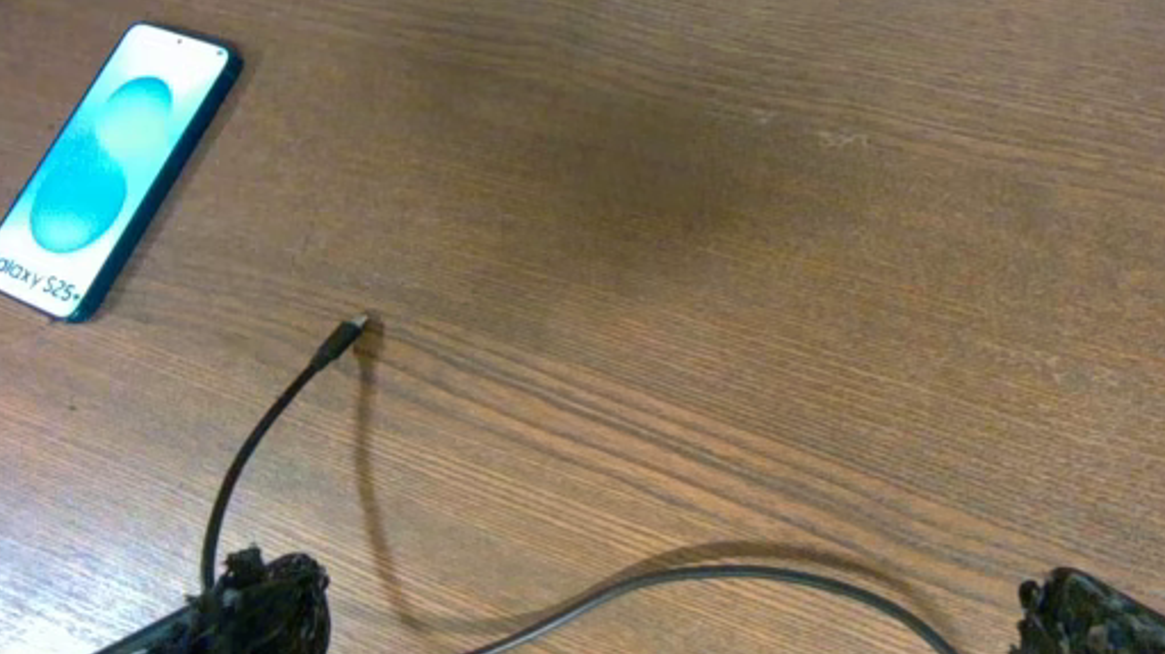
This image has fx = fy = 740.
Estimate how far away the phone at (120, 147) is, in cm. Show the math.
Physical span ≈ 15.7 cm
Endpoints: (26, 301), (190, 35)
Span in the image = √((190 - 26)² + (301 - 35)²) = 312 px
Depth = focal length × physical span / span in the image = 740 × 15.7 / 312 = 37.2 cm
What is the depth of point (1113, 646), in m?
0.078
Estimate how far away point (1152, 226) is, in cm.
29.4
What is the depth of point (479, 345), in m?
0.323
